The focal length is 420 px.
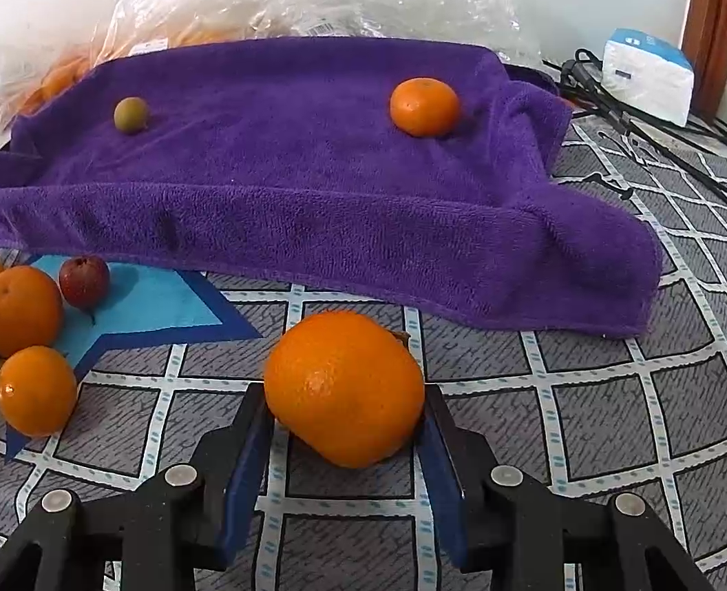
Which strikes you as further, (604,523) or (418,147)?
(418,147)

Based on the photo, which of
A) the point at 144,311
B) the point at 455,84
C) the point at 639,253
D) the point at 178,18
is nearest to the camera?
the point at 639,253

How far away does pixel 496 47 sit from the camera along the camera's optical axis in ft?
1.072

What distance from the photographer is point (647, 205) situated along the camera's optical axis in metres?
0.192

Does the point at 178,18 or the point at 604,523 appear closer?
the point at 604,523

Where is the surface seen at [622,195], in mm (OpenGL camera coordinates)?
(138, 52, -191)

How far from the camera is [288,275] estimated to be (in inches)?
6.28

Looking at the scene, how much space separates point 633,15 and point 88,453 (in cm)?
61.9

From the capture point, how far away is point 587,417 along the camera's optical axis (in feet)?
0.401

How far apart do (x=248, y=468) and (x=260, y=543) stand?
41 mm

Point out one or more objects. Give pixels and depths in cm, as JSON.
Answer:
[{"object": "purple towel", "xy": [281, 170], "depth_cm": 20.7}, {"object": "red fruit", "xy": [85, 280], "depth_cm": 14.5}, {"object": "mandarin", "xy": [423, 106], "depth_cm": 21.1}, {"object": "small green fruit", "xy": [131, 115], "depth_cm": 23.6}]

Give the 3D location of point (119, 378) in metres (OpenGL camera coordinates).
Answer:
(-0.089, -0.031, -0.135)

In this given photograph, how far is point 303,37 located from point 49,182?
0.210 m

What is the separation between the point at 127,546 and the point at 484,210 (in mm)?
133

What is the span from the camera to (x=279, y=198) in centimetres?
14.2

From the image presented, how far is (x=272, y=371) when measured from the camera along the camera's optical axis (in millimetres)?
99

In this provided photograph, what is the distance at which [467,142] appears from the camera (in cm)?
22.2

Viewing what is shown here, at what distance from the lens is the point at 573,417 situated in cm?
12.3
